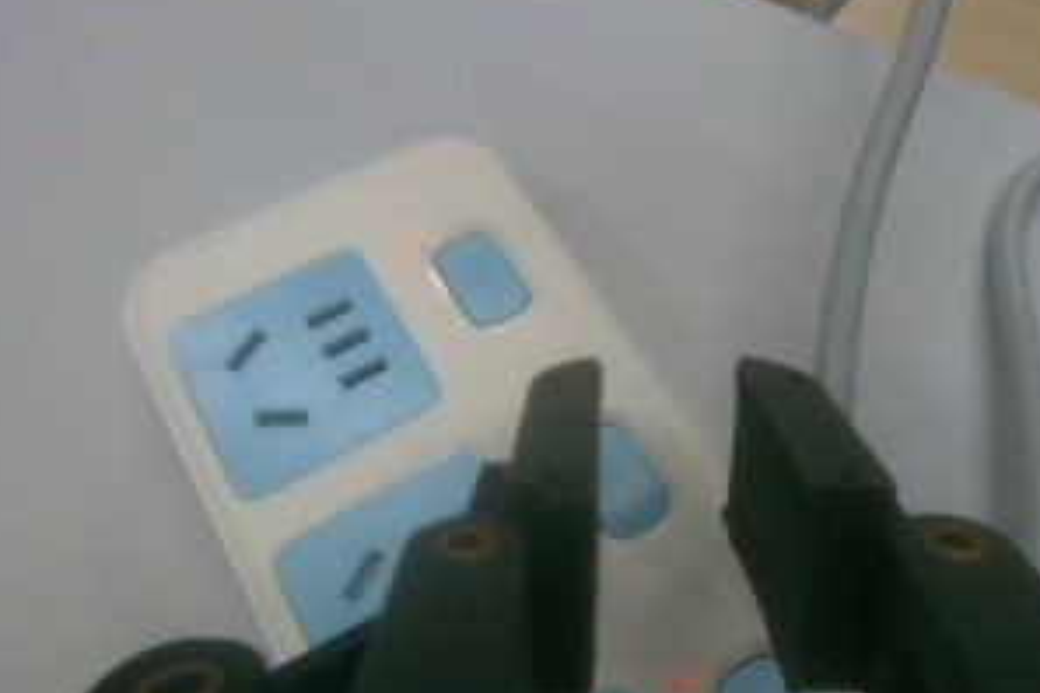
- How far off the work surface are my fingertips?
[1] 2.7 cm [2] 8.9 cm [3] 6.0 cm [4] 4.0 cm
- [4] 4.0 cm
